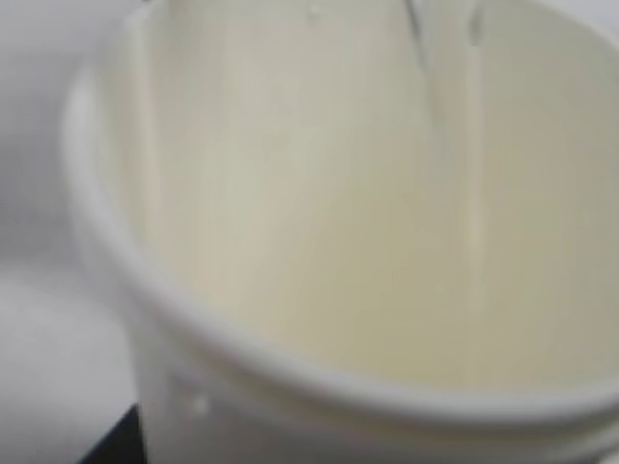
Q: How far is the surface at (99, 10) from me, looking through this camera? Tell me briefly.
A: Around 13.7 in.
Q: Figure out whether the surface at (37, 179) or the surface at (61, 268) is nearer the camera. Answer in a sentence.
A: The nearer one is the surface at (61, 268).
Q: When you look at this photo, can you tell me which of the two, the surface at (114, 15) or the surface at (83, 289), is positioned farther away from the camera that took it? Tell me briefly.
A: Probably the surface at (114, 15).
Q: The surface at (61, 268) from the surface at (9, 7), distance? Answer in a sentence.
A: My estimate is 7.0 in.
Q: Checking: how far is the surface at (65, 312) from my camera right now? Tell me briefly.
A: Looks like 7.7 in.
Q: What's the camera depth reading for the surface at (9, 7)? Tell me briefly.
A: 13.5 in.
